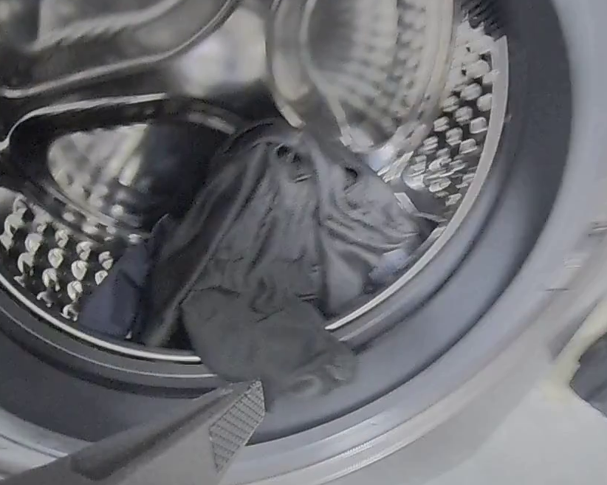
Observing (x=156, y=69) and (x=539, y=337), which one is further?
(x=156, y=69)

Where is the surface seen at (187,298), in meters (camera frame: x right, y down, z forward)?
(-0.089, 0.043, 0.303)

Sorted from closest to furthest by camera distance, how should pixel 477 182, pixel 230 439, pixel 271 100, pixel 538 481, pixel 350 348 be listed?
pixel 230 439 → pixel 477 182 → pixel 350 348 → pixel 271 100 → pixel 538 481

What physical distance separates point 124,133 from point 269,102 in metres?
0.159

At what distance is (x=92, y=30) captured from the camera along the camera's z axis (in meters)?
0.310

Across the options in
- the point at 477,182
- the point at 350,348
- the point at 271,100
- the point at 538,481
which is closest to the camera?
the point at 477,182

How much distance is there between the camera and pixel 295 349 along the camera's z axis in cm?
27.0

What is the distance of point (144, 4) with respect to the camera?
0.993 ft

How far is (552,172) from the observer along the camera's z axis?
160mm

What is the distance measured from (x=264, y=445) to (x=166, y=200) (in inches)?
12.27

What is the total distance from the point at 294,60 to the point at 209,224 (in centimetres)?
18.0

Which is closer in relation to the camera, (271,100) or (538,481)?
(271,100)

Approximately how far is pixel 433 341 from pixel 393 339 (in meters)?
0.036

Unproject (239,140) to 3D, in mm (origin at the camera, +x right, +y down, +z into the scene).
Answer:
(-58, -87, 338)

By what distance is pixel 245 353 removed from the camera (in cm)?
26.9

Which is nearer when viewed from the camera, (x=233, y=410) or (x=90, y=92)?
(x=233, y=410)

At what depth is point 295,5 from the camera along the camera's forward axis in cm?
32.4

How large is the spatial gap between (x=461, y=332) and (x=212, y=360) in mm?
173

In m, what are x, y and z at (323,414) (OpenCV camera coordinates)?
(0.009, 0.119, 0.260)

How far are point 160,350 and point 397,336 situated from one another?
0.171m

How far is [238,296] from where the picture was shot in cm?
30.5

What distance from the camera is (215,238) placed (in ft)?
0.999

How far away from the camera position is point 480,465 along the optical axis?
20.21 inches
